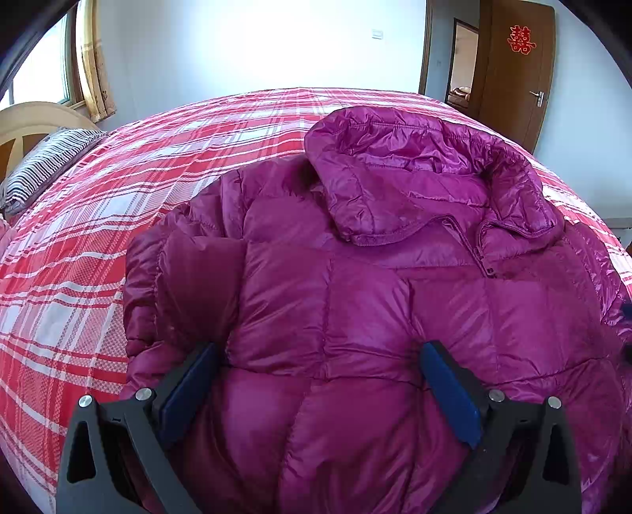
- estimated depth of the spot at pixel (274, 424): 8 centimeters
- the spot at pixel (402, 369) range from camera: 10 centimeters
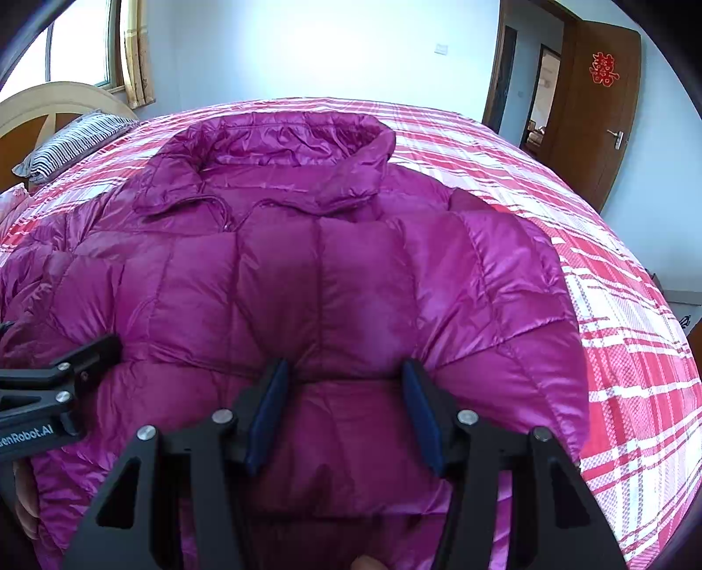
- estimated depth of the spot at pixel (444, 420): 7 centimeters
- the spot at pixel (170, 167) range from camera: 18 centimeters
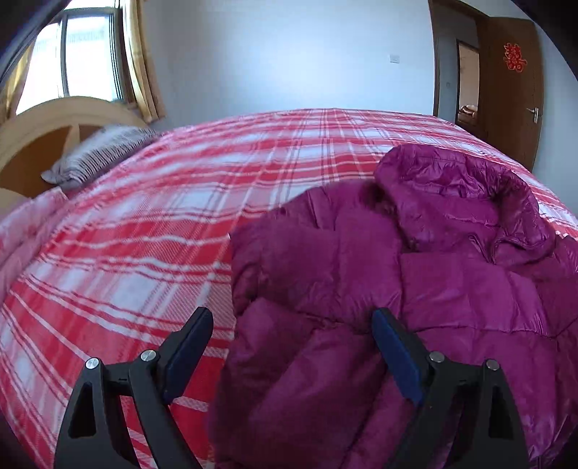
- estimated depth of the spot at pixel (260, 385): 10 centimeters
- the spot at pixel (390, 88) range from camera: 145 centimeters
